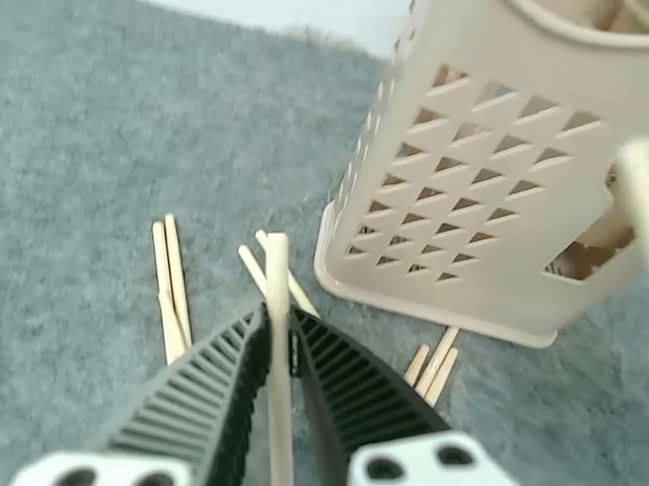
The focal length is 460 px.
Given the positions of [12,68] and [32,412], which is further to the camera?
[12,68]

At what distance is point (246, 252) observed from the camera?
0.811 ft

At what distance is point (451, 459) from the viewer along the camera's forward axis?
2.97 inches

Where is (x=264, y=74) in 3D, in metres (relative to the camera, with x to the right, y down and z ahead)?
(-0.044, -0.125, 0.336)

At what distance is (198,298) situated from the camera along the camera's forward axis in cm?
22.9

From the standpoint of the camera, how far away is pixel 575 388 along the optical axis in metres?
0.251

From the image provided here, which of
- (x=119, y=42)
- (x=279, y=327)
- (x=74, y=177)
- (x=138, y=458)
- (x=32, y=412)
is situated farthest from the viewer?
(x=119, y=42)

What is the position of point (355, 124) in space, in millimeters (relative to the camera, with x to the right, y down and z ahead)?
(22, -87, 330)

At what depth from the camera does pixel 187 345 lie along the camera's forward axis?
0.698 ft

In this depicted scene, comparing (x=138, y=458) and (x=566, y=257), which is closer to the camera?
(x=138, y=458)

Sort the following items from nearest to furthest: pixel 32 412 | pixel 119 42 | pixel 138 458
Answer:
1. pixel 138 458
2. pixel 32 412
3. pixel 119 42

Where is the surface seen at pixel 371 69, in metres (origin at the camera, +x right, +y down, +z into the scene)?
(0.038, -0.142, 0.371)

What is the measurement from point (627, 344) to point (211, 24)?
0.363 m

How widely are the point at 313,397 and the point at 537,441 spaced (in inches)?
7.14

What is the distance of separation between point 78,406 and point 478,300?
0.612 ft

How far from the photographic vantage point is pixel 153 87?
30.2 centimetres

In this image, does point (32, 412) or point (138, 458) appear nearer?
point (138, 458)

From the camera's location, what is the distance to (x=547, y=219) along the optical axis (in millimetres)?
180

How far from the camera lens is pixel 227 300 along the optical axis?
0.760ft

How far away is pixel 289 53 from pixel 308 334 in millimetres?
299

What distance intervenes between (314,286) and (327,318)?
0.020 meters

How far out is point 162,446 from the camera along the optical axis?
7.9 centimetres

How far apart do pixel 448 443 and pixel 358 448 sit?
15 millimetres
